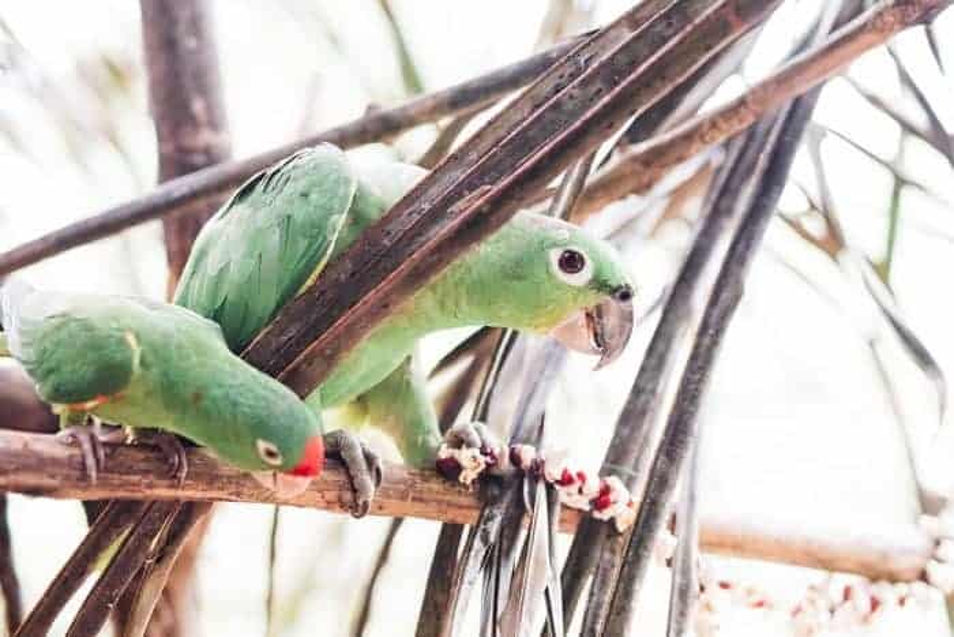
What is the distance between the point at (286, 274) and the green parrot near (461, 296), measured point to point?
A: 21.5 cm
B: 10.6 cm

B

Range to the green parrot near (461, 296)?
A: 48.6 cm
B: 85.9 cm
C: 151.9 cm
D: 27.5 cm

B

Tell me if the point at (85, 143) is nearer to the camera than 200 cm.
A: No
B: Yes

B

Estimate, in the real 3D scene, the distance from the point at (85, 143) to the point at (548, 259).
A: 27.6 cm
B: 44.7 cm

B

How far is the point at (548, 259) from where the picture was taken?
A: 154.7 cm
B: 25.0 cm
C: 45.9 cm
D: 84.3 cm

D

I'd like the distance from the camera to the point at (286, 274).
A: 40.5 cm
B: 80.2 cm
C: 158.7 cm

B

